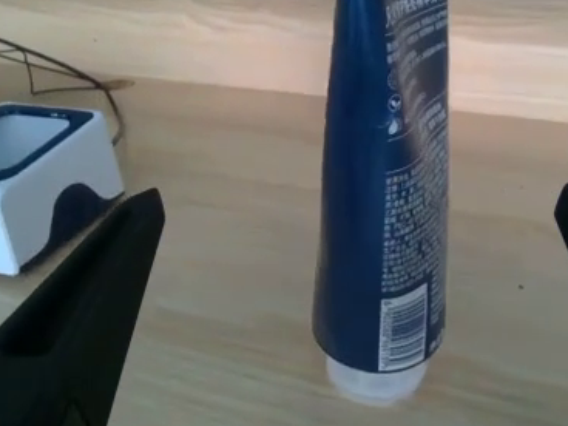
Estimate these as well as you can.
| 3D dist the spot at pixel (482, 161) to the spot at pixel (349, 148) | 12 in |
| depth order the spot at pixel (263, 113) vs the barcode @ (406, 324) - farther | The spot at pixel (263, 113) |
| measured depth of the spot at pixel (238, 130) | 19 in |
